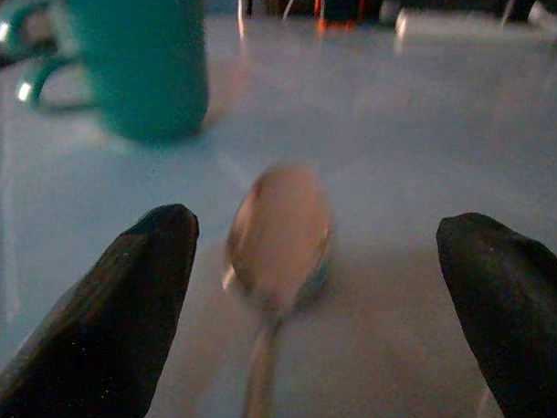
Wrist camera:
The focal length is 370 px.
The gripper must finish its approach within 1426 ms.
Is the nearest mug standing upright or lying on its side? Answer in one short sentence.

The mug is standing upright.

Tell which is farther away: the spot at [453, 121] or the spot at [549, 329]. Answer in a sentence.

Comparing the spot at [453, 121] with the spot at [549, 329], the object at greater depth is the spot at [453, 121].

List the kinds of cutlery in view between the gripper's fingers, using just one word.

Spoon

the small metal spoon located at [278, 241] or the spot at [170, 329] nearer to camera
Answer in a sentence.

Comparing the small metal spoon located at [278, 241] and the spot at [170, 329], the smaller distance from the camera belongs to the spot at [170, 329].

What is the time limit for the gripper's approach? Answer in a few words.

1426 ms

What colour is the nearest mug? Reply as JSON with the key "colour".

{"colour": "green"}

